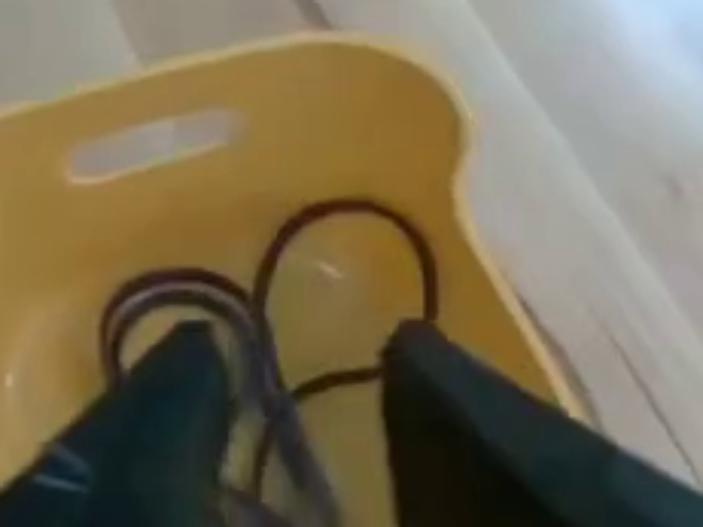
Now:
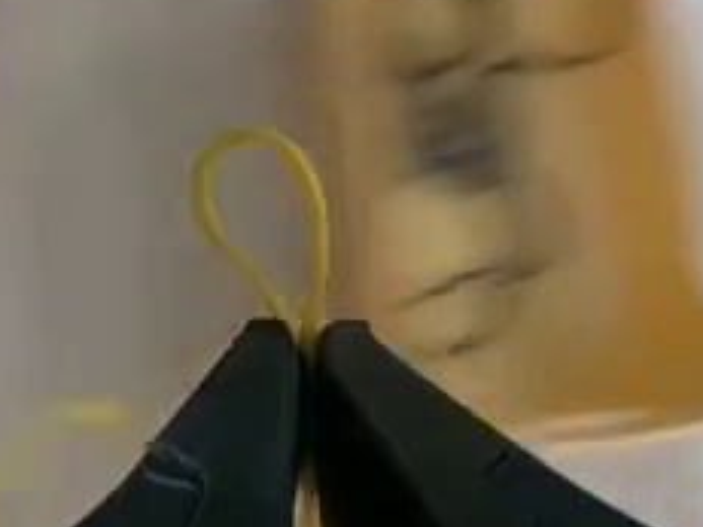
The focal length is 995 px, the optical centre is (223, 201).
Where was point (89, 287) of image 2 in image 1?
out of view
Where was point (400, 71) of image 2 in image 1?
hidden
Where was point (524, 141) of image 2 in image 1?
[338, 521]
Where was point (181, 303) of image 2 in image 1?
out of view
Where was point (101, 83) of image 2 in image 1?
out of view
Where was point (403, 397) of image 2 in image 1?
on the gripper
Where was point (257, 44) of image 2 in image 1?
out of view
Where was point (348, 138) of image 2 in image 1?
out of view
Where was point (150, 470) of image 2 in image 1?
on the gripper
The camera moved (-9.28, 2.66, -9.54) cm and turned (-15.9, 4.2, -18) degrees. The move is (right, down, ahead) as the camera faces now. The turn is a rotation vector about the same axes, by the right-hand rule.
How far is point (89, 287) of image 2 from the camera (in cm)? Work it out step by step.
Match in image 1: out of view, so can't triangulate
Depth ≈ 25.9 cm
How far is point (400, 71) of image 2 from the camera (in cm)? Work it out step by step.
Match in image 1: hidden, so can't triangulate
Depth ≈ 28.8 cm
